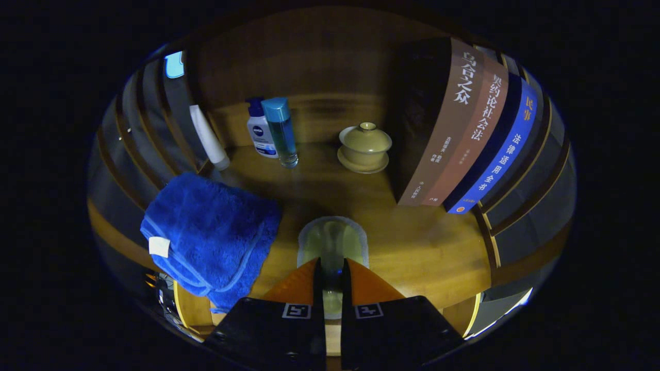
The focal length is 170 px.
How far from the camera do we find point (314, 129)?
305 millimetres

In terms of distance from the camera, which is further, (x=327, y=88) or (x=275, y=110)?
(x=327, y=88)

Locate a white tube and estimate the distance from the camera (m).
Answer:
(209, 136), 0.230 m

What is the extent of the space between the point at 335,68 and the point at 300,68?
2.26 inches

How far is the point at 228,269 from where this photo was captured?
13.3 cm

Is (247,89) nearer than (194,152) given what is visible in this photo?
Yes

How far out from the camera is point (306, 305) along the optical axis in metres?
0.062

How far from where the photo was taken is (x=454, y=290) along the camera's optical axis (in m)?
0.143

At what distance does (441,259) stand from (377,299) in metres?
0.171

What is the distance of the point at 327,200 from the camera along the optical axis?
24.5cm

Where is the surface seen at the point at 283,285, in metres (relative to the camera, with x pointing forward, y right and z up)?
(0.086, -0.031, -0.066)

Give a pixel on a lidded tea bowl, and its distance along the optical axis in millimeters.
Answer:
[364,147], 229 millimeters

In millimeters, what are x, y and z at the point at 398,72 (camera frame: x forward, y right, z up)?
(191, 107, 225)

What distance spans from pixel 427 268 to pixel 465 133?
189mm

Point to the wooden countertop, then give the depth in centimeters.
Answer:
[423,247], 19.3 centimeters

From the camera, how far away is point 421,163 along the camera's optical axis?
0.534 feet

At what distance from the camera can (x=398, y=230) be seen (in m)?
0.212

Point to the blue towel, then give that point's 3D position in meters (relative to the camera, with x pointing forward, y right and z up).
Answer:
(212, 232), at (0.143, -0.131, -0.050)

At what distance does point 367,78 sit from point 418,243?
0.300 metres

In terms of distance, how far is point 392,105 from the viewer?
0.251 m
